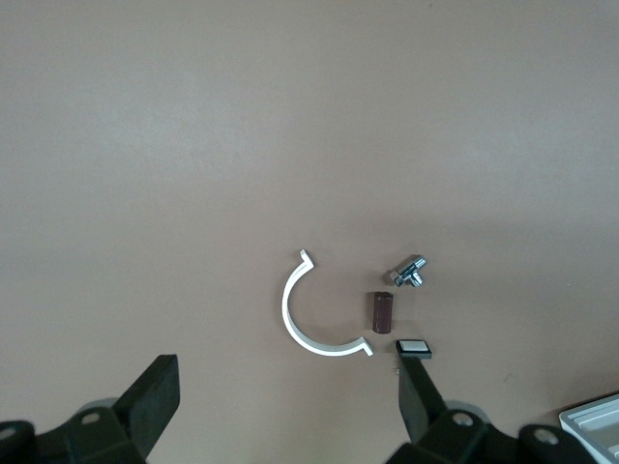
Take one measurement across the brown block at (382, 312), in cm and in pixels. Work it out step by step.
Physical size ≈ 6.6 cm
Opposite edges: (381, 334), (383, 292)
Size in the image = √((383 - 381)² + (334 - 292)²) = 42 px
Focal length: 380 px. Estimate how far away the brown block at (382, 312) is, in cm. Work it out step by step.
Distance = focal length × physical size / size in the image = 380 × 6.6 / 42 = 59.7 cm
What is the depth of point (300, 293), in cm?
60.1
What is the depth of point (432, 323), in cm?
61.3
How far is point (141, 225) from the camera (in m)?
0.579
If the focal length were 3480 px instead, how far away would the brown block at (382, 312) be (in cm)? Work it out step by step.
Distance = focal length × physical size / size in the image = 3480 × 6.6 / 42 = 546.9 cm
